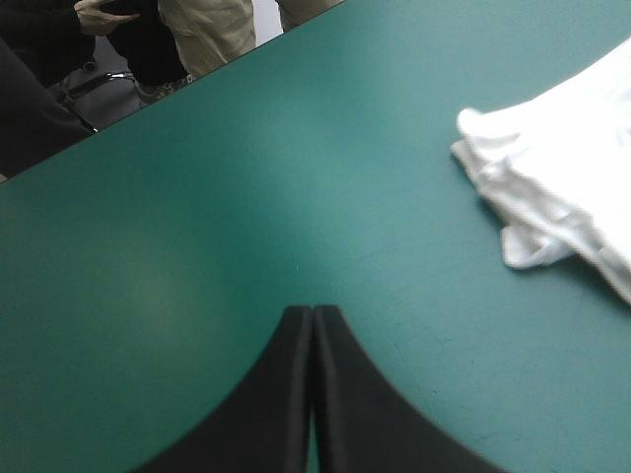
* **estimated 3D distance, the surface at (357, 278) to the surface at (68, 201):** 370 millimetres
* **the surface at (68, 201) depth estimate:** 596 millimetres
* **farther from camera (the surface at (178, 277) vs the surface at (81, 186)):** The surface at (81, 186)
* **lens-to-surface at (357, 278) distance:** 468 millimetres
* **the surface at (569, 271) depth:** 425 millimetres
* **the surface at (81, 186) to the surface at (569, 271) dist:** 540 millimetres
